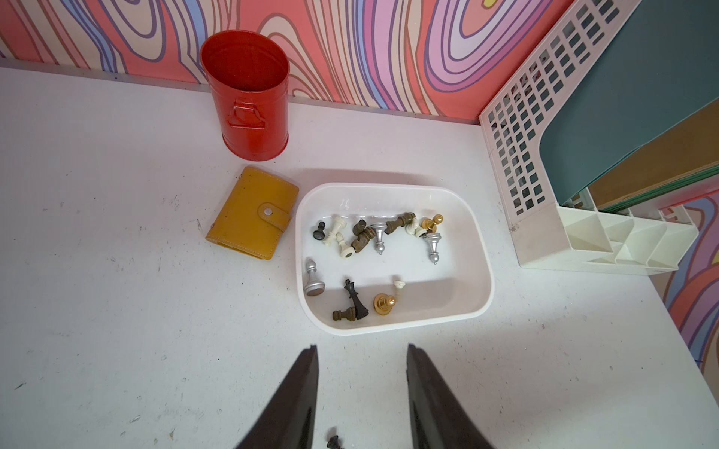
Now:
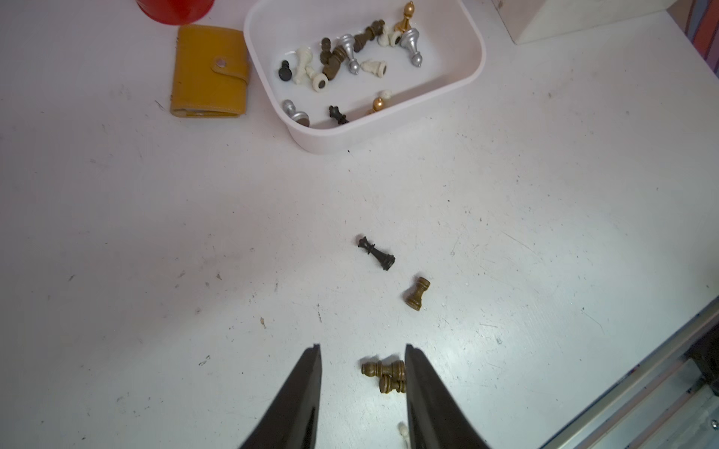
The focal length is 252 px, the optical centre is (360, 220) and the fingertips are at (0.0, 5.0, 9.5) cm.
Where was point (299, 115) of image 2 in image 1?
[315, 284]
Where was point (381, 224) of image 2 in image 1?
[358, 421]
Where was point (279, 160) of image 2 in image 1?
[283, 315]
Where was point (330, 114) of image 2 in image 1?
[345, 286]
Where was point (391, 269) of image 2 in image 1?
out of view
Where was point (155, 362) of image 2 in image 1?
out of view
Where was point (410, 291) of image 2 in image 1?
out of view
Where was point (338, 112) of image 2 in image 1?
[353, 288]
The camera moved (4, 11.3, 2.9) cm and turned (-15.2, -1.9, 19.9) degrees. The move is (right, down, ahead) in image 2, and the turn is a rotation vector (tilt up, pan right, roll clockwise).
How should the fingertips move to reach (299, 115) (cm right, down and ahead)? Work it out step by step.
Match in image 1: (315, 284)
Lens distortion: small, but non-square pixels can throw off triangulation
Depth ≈ 27.8 cm
Right of the camera ≈ -6.8 cm
Down from the camera ≈ -10.9 cm
From the fingertips = (right, down, depth) - fingertips = (-6.8, -10.9, 27.8) - (0.0, 5.0, 9.5) = (-6.8, -15.9, 18.3) cm
Between the fingers? no
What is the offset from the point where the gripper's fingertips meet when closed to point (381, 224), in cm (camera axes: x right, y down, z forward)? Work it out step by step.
Match in image 1: (358, 421)
Lens distortion: small, but non-square pixels can throw off triangulation
Depth ≈ 28.9 cm
Right of the camera = (x - centre x) · depth / focal length = (381 - 360) · 28.9 / 252 = 2.4 cm
Down from the camera = (y - centre y) · depth / focal length = (224 - 220) · 28.9 / 252 = 0.5 cm
From the fingertips = (right, down, depth) - fingertips = (2.4, 0.5, 28.9) - (0.0, 5.0, 9.5) = (2.4, -4.5, 19.4) cm
Between the fingers? no
